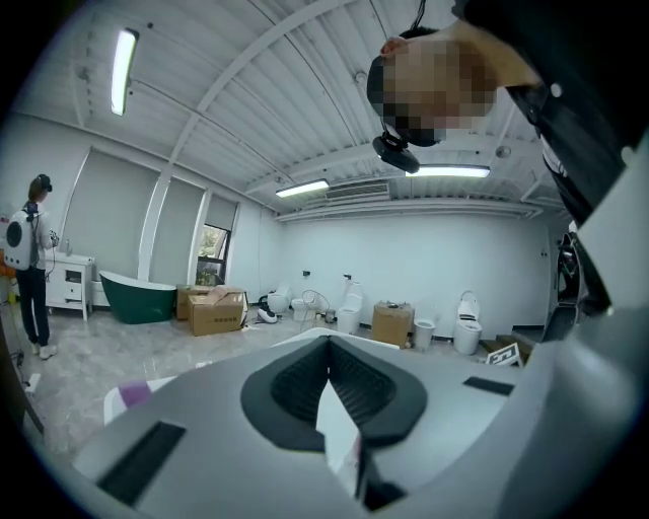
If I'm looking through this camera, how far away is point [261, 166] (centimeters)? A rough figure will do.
248

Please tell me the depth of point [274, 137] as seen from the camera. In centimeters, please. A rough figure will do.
179

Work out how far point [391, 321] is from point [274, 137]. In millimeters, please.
3230

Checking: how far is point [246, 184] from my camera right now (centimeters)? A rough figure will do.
309

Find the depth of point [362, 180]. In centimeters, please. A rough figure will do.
233

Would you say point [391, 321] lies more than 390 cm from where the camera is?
nope

